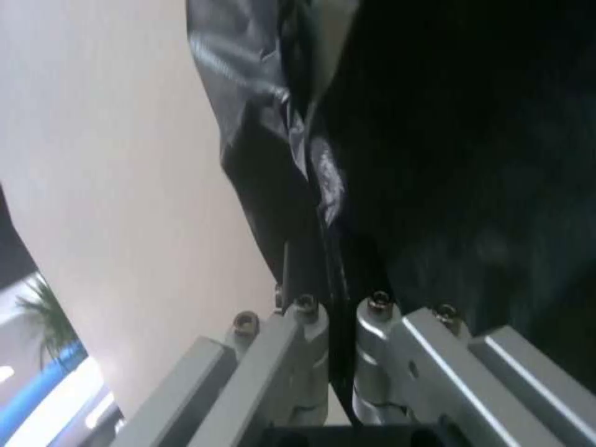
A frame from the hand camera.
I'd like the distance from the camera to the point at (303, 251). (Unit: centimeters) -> 11.8 cm
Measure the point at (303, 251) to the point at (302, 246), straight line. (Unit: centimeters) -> 0.2 cm
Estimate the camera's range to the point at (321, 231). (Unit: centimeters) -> 12.5 cm
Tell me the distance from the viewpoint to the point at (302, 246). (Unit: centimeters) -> 12.0 cm
